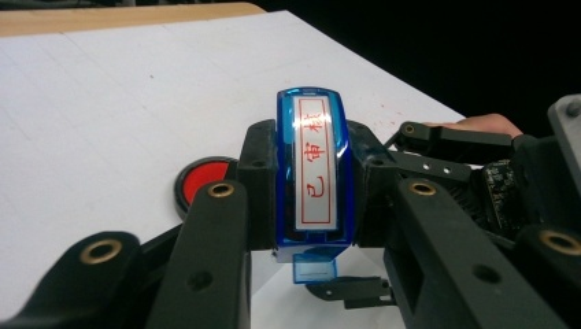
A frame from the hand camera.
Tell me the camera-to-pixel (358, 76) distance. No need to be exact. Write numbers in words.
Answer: Four hundred seventy-six millimetres
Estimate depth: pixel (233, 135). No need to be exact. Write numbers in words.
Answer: Two hundred eighty-eight millimetres
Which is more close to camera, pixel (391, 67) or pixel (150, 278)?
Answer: Pixel (150, 278)
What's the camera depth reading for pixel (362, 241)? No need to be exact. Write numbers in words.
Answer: Ninety millimetres
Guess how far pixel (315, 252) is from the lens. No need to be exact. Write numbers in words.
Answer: Ninety-seven millimetres
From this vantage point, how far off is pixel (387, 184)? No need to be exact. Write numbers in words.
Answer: Eighty-four millimetres
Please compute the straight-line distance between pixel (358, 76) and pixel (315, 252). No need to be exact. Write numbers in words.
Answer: Four hundred twenty-eight millimetres
